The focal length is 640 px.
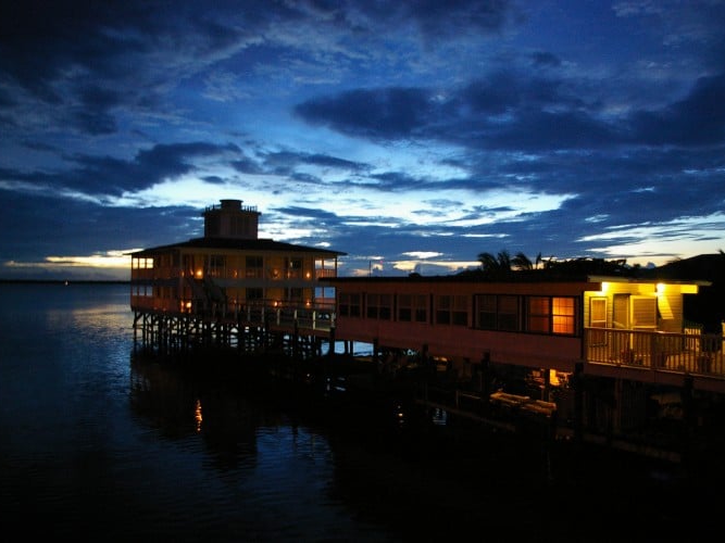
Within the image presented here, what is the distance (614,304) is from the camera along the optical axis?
21479 millimetres

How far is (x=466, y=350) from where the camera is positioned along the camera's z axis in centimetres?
2506

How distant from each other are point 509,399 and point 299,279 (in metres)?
33.7

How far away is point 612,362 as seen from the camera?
19574mm

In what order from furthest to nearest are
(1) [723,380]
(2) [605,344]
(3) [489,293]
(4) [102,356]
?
(4) [102,356]
(3) [489,293]
(2) [605,344]
(1) [723,380]

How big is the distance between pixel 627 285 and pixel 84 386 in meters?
34.4

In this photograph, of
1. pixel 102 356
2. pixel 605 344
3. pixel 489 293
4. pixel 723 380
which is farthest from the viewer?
pixel 102 356

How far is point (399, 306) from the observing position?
2871 cm

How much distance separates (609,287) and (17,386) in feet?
123

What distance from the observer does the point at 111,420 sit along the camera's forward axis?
31.0 meters

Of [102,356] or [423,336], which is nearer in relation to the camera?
[423,336]

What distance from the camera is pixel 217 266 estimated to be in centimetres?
5383

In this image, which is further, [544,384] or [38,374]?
[38,374]

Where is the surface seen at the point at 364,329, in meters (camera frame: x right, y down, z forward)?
(0.11, 2.80, 30.85)

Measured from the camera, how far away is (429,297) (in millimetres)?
26914

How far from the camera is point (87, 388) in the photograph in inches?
1611

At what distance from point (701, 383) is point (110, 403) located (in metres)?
29.7

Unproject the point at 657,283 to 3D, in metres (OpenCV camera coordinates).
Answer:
(10.38, 0.44, 22.35)

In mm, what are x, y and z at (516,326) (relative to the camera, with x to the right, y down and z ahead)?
(5569, 1982, 22980)

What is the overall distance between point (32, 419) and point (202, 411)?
26.1 ft

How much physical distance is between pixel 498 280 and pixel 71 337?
6789cm

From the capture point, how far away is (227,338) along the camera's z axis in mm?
51994

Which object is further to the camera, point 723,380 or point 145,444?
point 145,444
